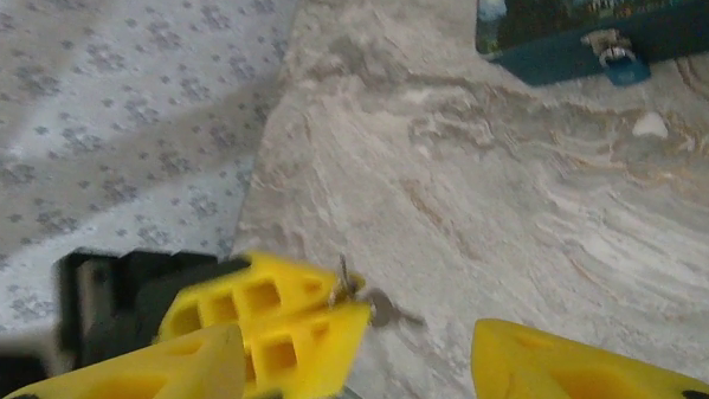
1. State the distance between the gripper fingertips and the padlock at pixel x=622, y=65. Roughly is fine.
0.31 meters
